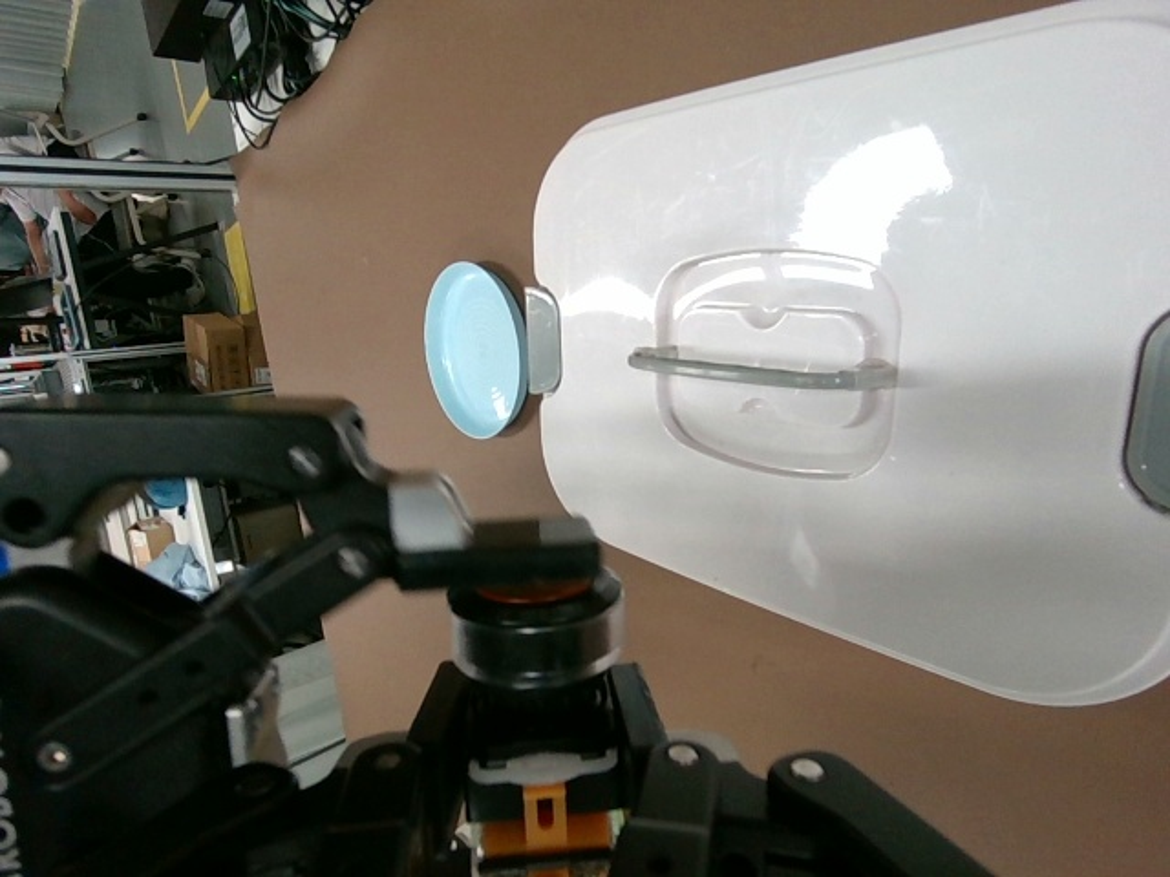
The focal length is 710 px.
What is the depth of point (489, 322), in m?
0.707
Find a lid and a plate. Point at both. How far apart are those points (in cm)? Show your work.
Lid: at (860, 287), depth ≈ 27.2 cm
Plate: at (472, 333), depth ≈ 73.3 cm
Gap in the image plane ≈ 23.1 cm
Depth gap = 73.3 − 27.2 = 46.1 cm
Distance = √(gap in the image plane² + depth gap²) = √(23.1² + 46.1²) = 51.6 cm
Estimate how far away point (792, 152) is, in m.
0.282
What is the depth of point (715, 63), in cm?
47.5
